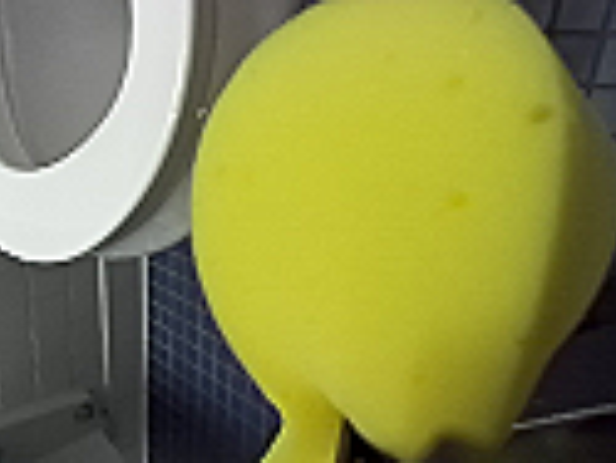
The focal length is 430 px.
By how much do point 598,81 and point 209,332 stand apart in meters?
0.83

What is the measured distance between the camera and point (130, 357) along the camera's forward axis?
3.711 feet

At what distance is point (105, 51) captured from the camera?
496mm

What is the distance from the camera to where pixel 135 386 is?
1166mm

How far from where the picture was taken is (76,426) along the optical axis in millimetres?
1017

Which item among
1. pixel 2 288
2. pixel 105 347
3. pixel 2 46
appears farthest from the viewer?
pixel 105 347

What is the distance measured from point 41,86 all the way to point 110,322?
0.73 m

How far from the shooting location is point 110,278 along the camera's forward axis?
40.86 inches

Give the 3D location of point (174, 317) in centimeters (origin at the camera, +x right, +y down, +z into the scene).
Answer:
(-32.2, 20.9, 104.4)

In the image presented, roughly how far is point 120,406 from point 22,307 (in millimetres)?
405

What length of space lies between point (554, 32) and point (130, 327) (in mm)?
1076

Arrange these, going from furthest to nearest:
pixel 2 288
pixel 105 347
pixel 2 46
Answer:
pixel 105 347 > pixel 2 288 > pixel 2 46

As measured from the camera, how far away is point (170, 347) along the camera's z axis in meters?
1.08

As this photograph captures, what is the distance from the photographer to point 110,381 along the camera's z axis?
1.10 m

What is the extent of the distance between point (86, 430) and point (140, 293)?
35.0 centimetres

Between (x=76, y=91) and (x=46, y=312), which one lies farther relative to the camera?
(x=46, y=312)

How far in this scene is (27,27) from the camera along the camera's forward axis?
1.524 ft

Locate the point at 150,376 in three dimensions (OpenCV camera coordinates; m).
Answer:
(-0.427, 0.394, 1.166)

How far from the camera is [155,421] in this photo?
3.900ft

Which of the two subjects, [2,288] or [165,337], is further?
[165,337]

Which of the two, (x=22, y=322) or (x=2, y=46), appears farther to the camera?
(x=22, y=322)

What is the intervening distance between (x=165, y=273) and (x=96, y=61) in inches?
24.88

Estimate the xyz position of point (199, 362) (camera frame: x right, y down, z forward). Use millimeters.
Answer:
(-254, 307, 1010)
